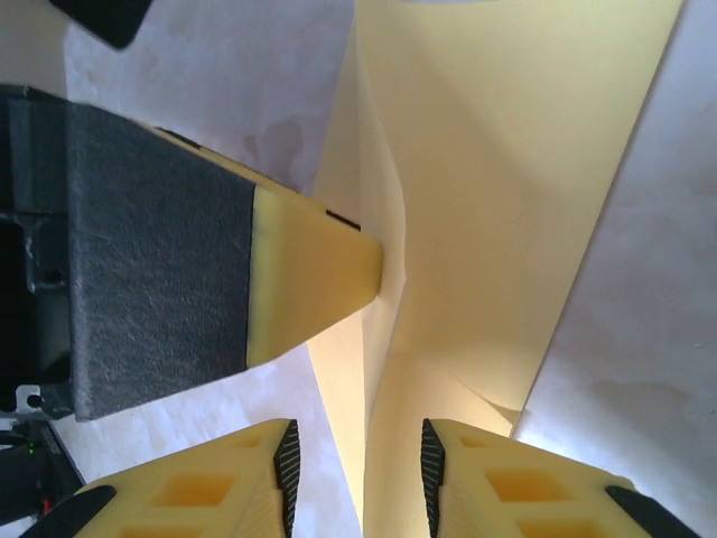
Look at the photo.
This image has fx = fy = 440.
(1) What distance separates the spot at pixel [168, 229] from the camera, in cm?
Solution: 7.9 centimeters
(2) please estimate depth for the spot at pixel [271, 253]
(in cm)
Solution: 8.3 centimeters
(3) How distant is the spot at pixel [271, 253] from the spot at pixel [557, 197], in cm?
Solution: 7.2 centimeters
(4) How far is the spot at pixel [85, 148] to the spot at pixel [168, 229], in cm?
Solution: 1.9 centimeters
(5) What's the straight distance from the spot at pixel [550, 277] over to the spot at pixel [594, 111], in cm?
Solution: 4.1 centimeters
